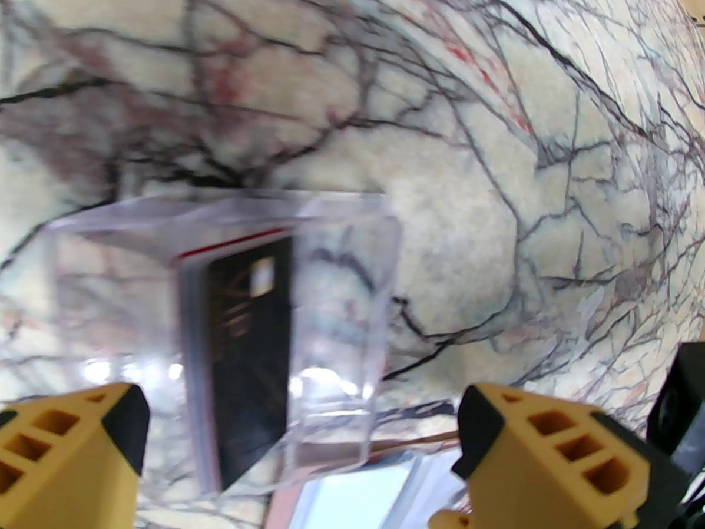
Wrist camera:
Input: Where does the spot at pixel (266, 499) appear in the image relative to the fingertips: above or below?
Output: below
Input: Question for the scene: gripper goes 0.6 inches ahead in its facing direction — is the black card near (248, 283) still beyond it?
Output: yes
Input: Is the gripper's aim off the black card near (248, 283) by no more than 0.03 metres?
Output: yes
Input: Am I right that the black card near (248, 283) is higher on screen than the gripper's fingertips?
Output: yes
